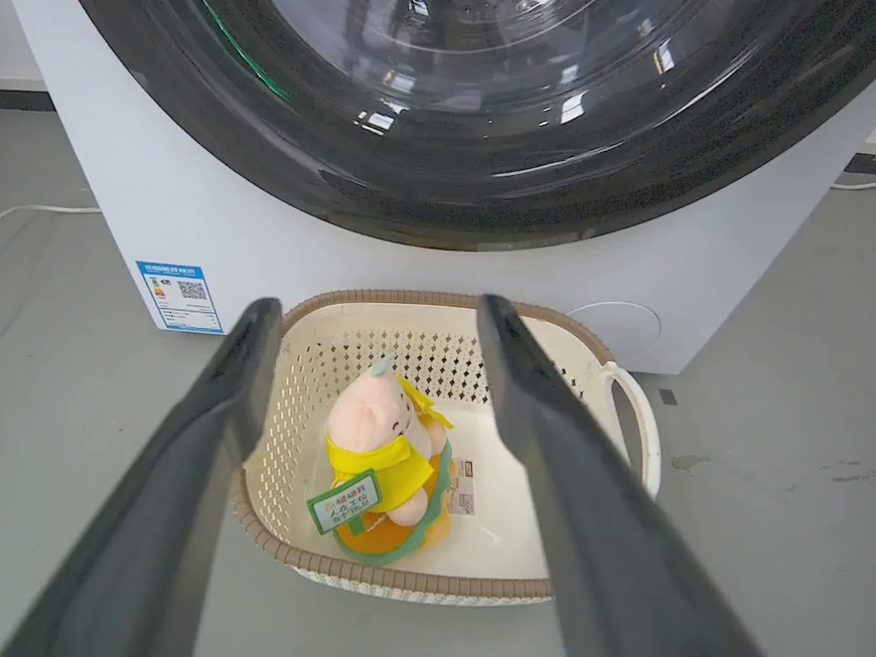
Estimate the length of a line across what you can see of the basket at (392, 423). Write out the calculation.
True size ≈ 24.5 cm
Opposite edges: (392, 291), (392, 598)
Size in pixels = 598 − 291 = 307 px
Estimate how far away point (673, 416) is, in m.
0.553
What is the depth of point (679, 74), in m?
0.291
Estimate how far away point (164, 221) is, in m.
0.449
